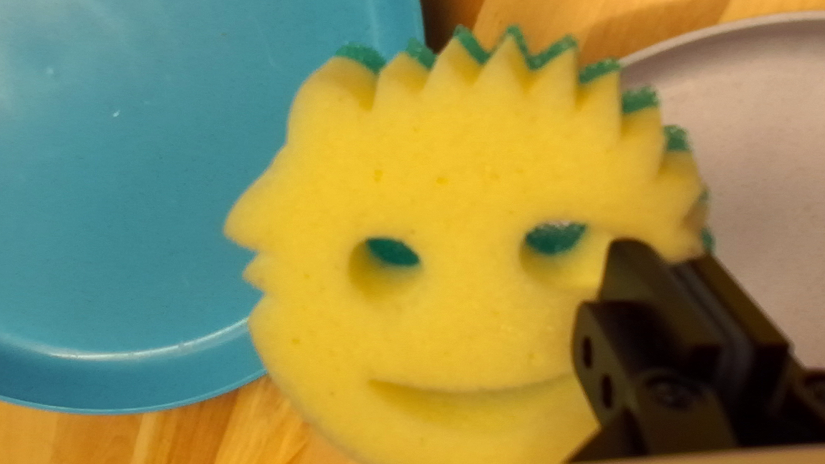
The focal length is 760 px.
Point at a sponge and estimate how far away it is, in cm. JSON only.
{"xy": [475, 161], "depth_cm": 14.2}
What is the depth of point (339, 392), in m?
0.169
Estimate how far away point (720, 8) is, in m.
0.235
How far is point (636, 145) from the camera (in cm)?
13.8
